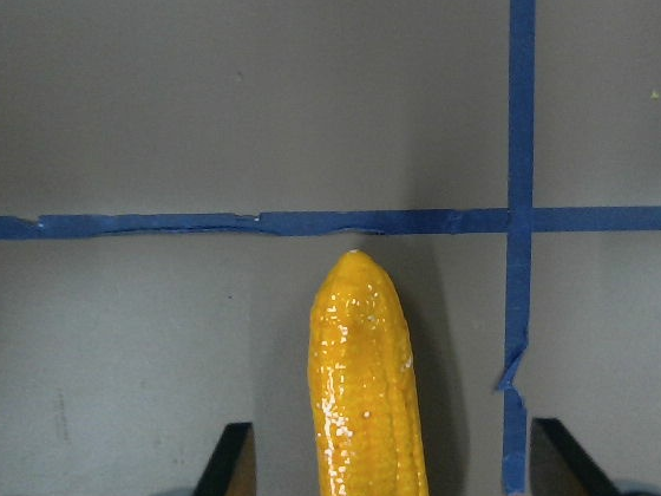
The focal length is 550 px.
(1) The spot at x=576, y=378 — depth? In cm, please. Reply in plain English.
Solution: The camera is separated from the spot at x=576, y=378 by 22.5cm.
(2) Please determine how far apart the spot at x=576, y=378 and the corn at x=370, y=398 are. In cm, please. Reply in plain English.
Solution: The spot at x=576, y=378 and the corn at x=370, y=398 are 9.4cm apart.
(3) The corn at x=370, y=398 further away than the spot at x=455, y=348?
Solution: nope
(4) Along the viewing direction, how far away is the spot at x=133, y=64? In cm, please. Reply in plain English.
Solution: The camera is separated from the spot at x=133, y=64 by 21.2cm.
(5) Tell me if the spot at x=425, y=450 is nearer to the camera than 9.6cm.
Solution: nope
